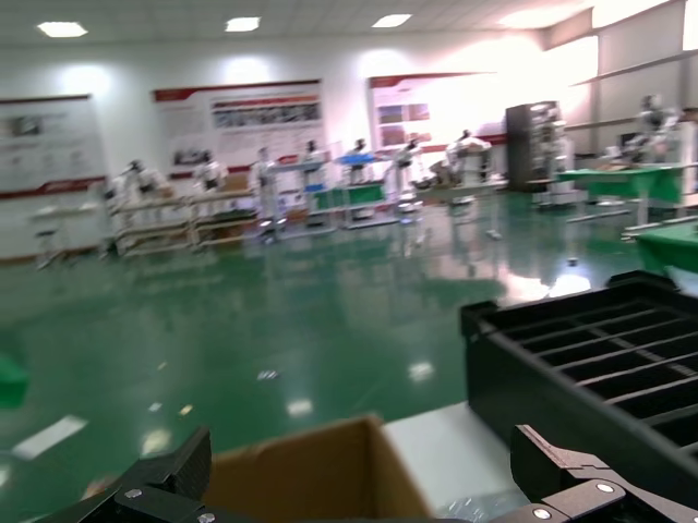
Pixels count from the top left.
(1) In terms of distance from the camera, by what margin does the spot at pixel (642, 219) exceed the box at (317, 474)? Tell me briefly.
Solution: Around 14.6 ft, I think.
